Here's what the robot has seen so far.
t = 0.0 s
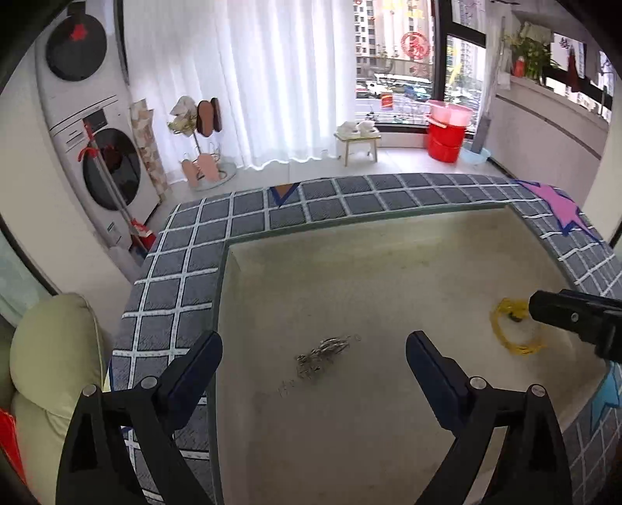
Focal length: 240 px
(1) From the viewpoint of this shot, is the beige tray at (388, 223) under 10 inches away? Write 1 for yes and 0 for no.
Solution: 1
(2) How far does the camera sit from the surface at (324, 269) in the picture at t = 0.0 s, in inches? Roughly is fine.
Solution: Maybe 8 inches.
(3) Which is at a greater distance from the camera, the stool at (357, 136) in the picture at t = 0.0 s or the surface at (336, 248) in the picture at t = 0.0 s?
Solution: That would be the stool at (357, 136) in the picture at t = 0.0 s.
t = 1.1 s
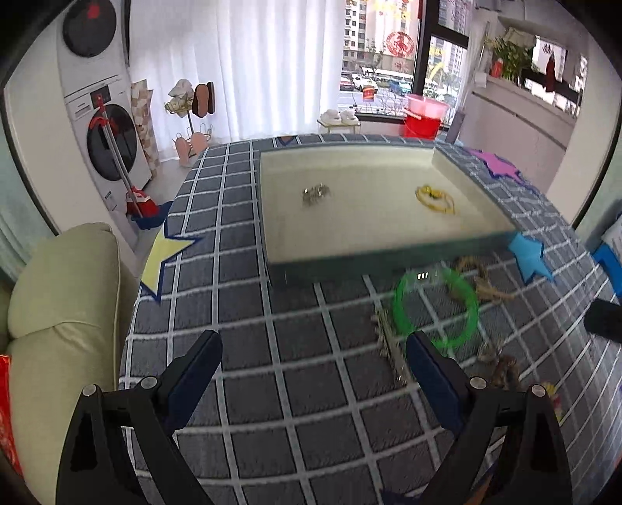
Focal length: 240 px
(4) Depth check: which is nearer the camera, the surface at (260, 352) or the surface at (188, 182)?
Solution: The surface at (260, 352) is nearer.
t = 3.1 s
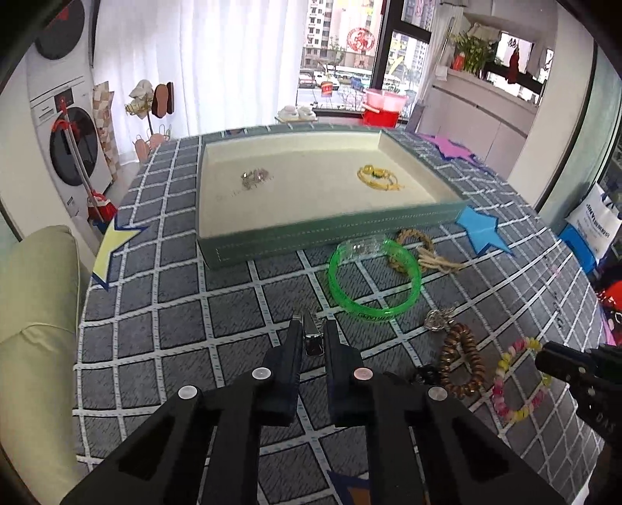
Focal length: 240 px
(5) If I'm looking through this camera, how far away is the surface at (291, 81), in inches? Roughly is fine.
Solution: Roughly 54 inches.
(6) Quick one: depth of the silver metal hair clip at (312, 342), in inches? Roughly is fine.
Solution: Somewhere near 5 inches.
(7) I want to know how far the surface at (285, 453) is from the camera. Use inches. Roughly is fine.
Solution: That's 4 inches.
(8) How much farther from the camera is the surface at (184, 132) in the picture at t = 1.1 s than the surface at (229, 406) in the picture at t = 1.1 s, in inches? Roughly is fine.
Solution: 52 inches.
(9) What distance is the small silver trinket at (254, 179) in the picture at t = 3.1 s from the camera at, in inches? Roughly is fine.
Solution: It's roughly 10 inches from the lens.
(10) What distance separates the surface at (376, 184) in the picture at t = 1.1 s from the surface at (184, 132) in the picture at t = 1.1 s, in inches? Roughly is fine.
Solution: Straight line: 72 inches.
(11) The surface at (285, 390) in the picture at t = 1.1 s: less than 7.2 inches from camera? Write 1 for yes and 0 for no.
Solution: 1
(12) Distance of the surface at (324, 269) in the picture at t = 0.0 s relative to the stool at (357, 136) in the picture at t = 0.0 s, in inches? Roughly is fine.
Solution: approx 57 inches
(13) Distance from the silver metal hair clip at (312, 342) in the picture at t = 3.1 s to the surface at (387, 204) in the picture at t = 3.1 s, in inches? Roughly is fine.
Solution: ~8 inches
